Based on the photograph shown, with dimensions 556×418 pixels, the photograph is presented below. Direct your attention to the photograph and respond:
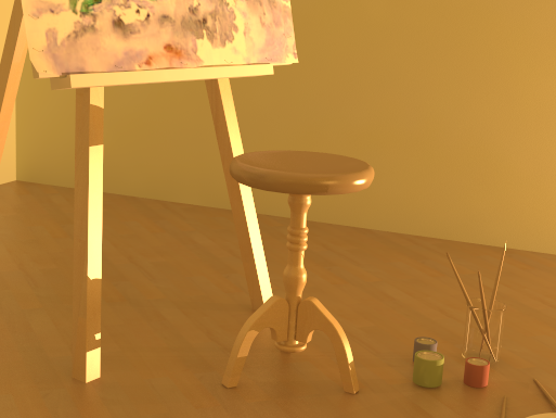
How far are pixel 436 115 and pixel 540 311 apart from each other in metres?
1.06

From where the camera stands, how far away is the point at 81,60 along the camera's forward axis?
2.24m

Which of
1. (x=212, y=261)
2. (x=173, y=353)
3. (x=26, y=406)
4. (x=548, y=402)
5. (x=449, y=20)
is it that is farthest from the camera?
(x=449, y=20)

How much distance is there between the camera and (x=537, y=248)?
12.6ft

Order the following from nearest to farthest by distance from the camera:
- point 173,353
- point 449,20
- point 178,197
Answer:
point 173,353, point 449,20, point 178,197

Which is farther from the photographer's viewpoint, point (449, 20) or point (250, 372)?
point (449, 20)

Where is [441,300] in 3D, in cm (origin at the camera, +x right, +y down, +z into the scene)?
(53, 30, 315)

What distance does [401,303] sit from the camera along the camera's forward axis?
3.09m

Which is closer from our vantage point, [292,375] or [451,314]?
[292,375]

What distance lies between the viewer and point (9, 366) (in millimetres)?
2384

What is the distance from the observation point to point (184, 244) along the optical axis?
3636 millimetres

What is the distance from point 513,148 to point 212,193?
1307 millimetres

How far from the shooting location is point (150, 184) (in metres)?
4.39

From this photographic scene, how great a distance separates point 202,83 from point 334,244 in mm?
984

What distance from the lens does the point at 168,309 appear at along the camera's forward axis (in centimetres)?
289

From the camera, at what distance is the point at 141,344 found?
2.59 metres

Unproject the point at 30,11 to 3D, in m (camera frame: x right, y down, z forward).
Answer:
(-0.55, -0.44, 2.12)

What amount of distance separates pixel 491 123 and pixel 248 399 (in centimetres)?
193

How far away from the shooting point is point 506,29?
372cm

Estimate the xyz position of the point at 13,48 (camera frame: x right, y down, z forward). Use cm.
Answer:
(-79, -48, 285)

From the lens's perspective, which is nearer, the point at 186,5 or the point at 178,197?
the point at 186,5

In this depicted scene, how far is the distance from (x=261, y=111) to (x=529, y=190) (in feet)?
3.77

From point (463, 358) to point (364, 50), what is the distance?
166cm
